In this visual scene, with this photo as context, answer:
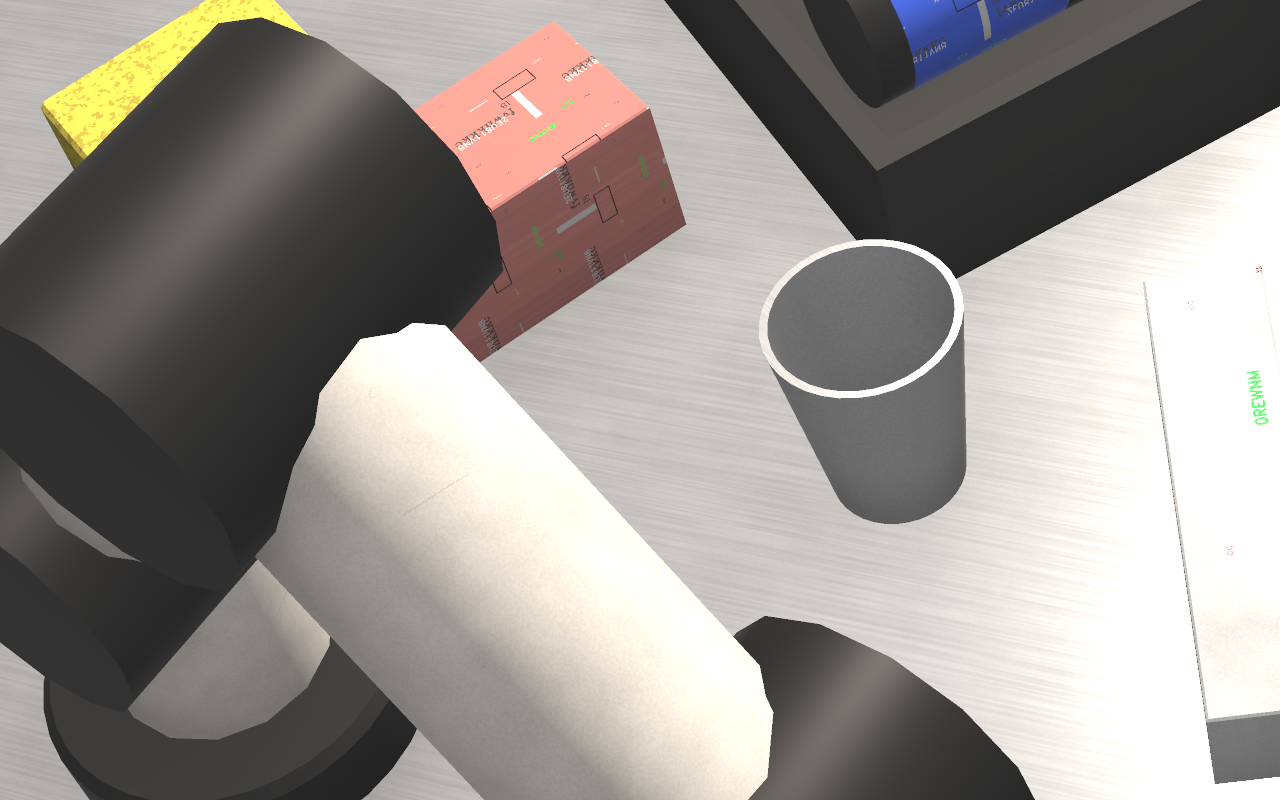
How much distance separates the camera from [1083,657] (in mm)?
970

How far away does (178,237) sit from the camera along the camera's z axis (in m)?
0.718

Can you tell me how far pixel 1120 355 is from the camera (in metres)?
1.048

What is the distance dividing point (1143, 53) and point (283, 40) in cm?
41.1

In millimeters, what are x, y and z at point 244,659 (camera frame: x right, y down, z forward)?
(-133, 87, 962)

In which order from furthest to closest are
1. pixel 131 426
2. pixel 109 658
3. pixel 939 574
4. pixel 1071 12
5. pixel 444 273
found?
pixel 1071 12
pixel 939 574
pixel 109 658
pixel 444 273
pixel 131 426

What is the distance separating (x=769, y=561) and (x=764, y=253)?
0.488ft

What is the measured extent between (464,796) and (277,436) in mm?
297

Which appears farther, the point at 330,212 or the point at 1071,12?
the point at 1071,12

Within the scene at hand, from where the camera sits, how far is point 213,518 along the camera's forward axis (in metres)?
0.718

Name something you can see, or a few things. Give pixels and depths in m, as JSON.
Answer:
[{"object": "box", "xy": [1226, 499], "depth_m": 0.950}]

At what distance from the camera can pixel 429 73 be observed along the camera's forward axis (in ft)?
4.027

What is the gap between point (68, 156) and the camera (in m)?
1.225

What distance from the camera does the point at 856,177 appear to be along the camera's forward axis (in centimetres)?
106.2

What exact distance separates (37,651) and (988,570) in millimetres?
327

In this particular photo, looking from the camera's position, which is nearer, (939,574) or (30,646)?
(30,646)

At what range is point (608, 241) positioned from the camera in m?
1.117

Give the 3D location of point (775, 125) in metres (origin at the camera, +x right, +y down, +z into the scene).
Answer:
(0.054, -0.110, 1.144)
